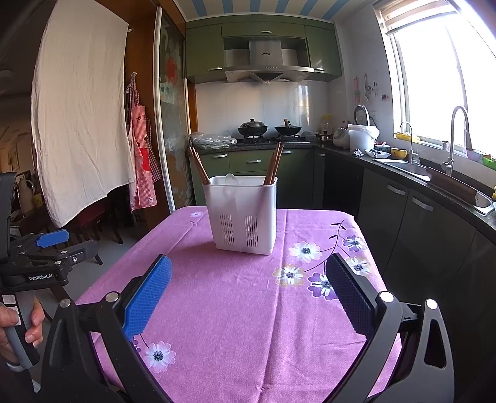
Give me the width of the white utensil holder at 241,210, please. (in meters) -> 0.139 meters
